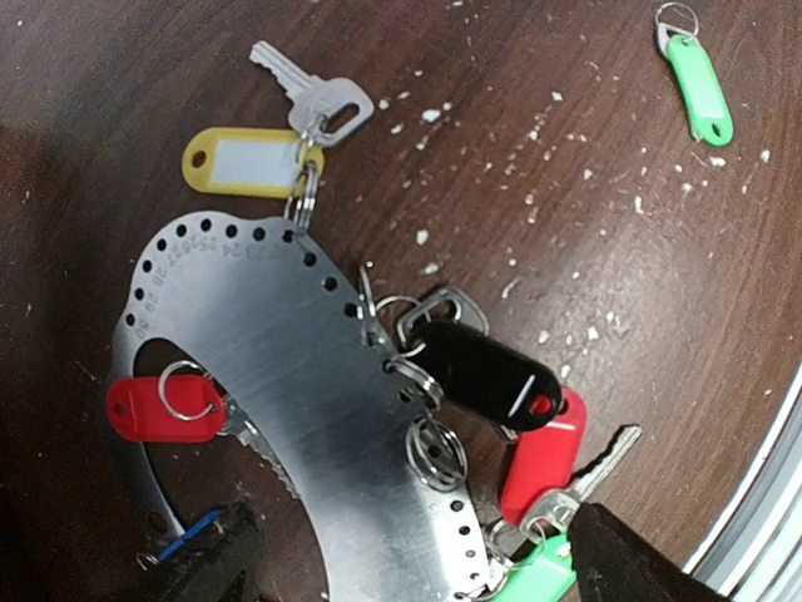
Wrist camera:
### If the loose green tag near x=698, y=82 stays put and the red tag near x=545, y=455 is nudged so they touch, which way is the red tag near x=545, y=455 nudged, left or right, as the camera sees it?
Right.

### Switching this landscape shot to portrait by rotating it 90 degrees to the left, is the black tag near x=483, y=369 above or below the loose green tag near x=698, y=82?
Below.

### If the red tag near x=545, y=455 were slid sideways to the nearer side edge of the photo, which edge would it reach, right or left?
Right.

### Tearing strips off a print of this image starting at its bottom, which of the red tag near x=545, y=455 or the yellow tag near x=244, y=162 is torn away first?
The red tag.

